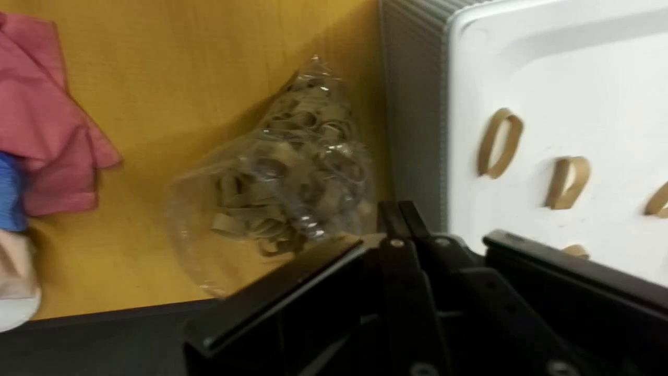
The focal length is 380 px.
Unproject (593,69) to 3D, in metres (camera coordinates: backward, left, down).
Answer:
(-0.269, -0.183, -0.084)

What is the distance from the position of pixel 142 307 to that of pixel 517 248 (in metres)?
0.596

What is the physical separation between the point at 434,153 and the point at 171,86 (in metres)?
0.280

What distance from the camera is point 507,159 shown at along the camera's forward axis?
29.9cm

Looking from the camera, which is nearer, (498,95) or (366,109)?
(498,95)

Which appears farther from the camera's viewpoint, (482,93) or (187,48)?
(187,48)

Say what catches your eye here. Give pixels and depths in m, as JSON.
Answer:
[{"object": "bag", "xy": [292, 177], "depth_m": 0.265}, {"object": "white ribbed box", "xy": [496, 62], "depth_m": 0.258}]

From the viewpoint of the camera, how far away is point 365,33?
39.3 cm

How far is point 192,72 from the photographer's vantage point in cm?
39.8

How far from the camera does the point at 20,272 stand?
0.446m

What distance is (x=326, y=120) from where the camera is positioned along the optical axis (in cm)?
35.0

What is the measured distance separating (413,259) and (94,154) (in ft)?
1.409

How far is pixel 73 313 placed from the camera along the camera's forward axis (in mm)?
568

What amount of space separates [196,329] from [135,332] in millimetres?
600

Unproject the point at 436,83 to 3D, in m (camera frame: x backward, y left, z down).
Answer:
(-0.278, -0.075, -0.076)

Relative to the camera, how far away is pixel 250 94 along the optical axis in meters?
0.416

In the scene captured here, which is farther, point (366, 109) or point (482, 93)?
point (366, 109)

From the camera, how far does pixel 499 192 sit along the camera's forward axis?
319 millimetres
